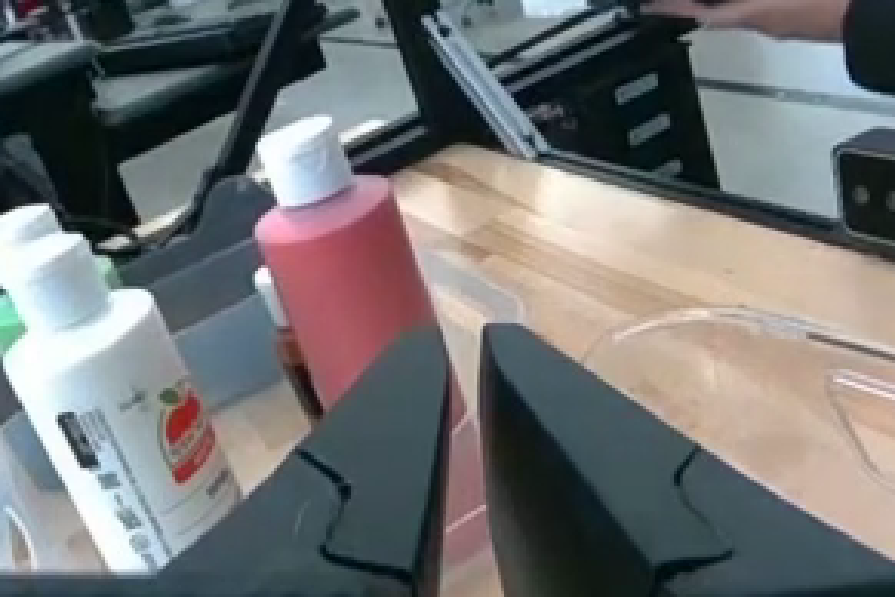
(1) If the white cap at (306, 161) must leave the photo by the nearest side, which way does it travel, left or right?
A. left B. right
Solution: A.
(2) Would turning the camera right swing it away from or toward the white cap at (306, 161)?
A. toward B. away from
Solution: B.
